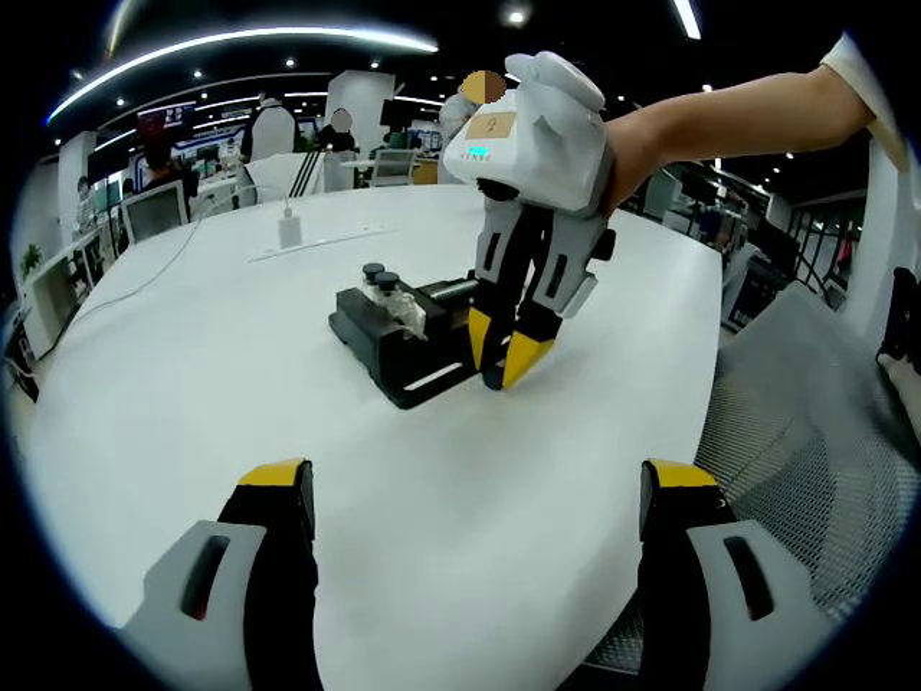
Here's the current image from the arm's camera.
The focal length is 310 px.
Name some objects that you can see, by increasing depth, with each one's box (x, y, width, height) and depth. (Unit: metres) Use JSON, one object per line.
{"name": "small glass bottle", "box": [376, 271, 50, 69], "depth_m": 0.220}
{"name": "small glass bottle", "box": [360, 262, 26, 42], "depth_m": 0.229}
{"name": "black mesh office chair", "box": [368, 150, 48, 37], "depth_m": 2.847}
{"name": "computer monitor", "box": [380, 99, 37, 31], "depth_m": 3.174}
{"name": "computer monitor", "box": [681, 174, 36, 32], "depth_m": 3.644}

